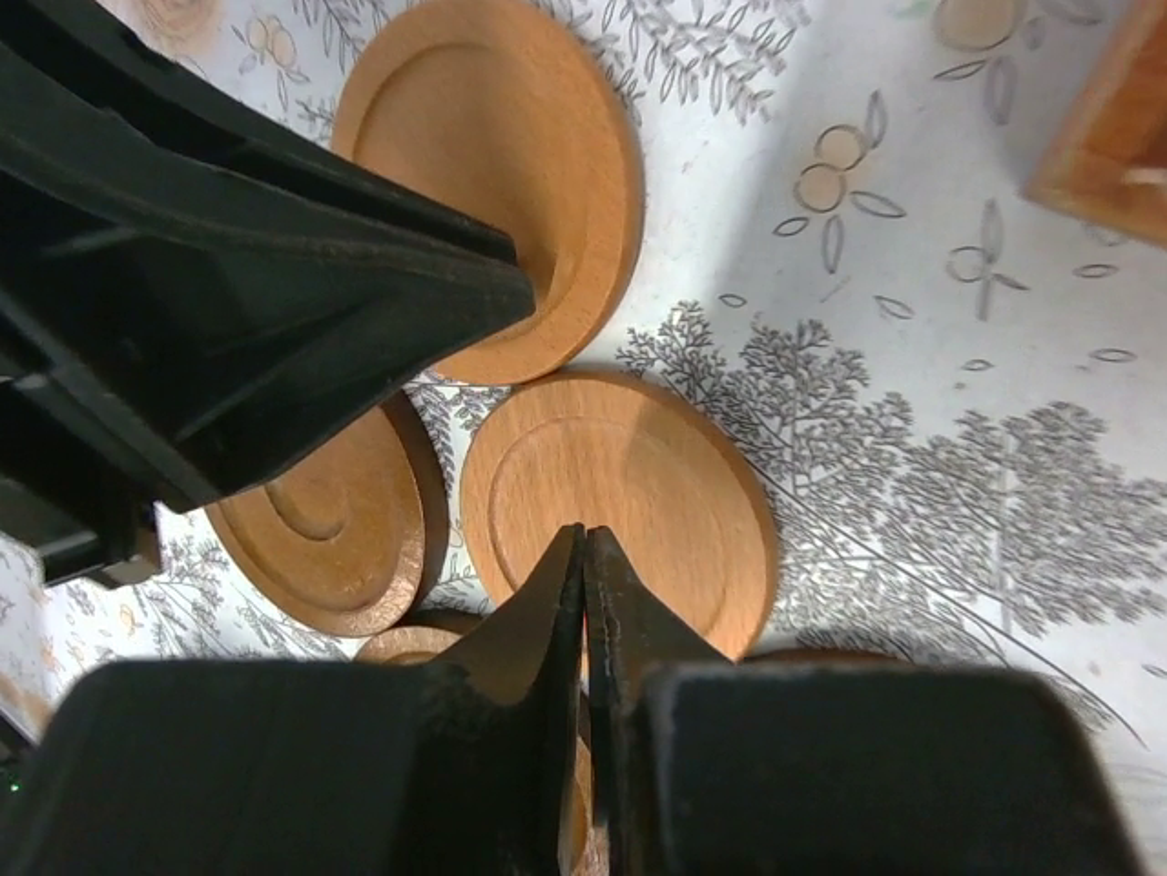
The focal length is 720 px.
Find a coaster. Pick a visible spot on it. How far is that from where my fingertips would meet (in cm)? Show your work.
Where the fingertips would meet: pixel (586, 535), depth ≈ 14.9 cm
Coaster: pixel (589, 448), depth ≈ 17.7 cm
Forward = object depth - fingertip depth = 17.7 - 14.9 = 2.8 cm
Right of the fingertips ≈ 0.1 cm
Down from the fingertips ≈ -1.8 cm
Straight-line distance = √(forward² + right² + down²) = √(2.8² + 0.1² + (-1.8)²) = 3.3 cm
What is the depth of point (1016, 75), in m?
0.12
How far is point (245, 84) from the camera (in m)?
0.20
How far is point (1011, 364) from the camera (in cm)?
13.4
